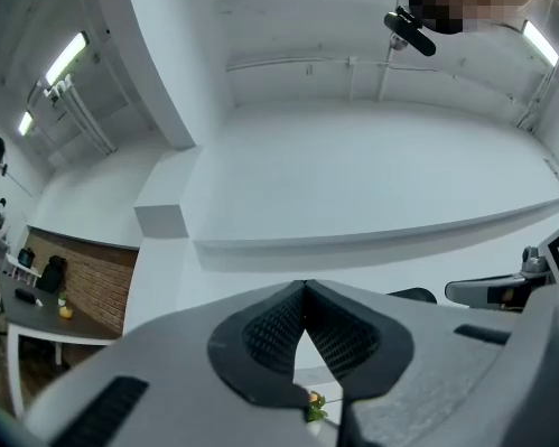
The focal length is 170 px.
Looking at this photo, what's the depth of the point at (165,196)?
Estimated at 93.9 centimetres.
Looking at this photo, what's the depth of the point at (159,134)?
Estimated at 182.2 centimetres.
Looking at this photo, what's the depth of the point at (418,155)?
Estimated at 100.7 centimetres.
